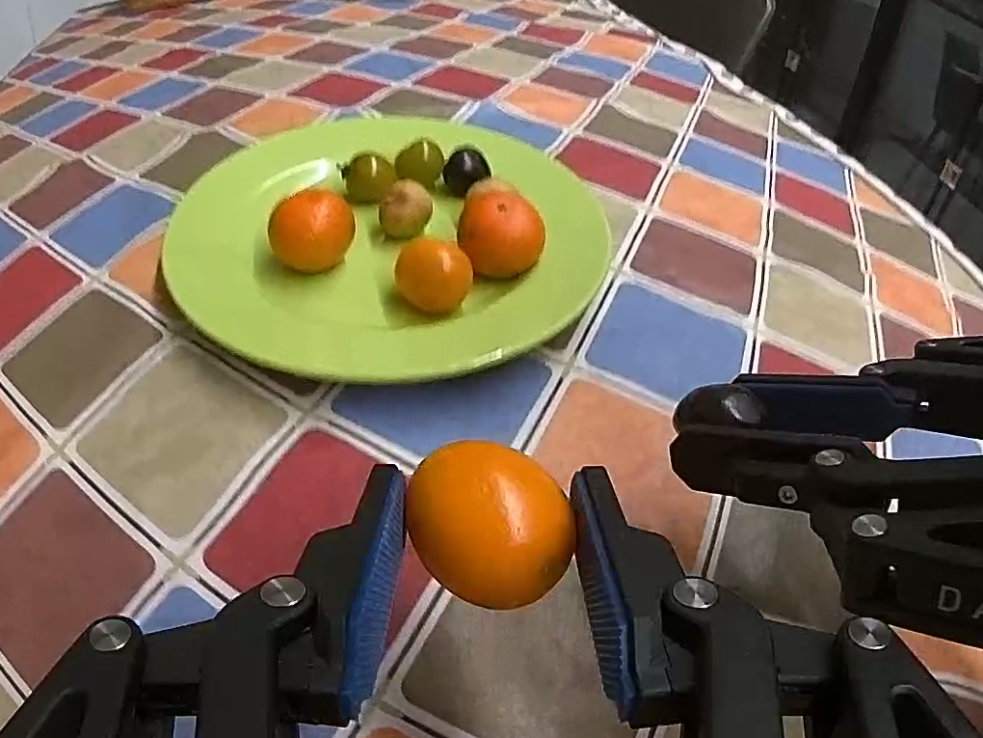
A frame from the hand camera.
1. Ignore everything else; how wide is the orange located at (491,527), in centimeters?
around 3.6cm
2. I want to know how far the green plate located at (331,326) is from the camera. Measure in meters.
around 0.236m
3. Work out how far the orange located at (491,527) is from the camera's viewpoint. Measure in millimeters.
around 104mm
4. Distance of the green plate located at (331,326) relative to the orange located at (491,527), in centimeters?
around 15.2cm
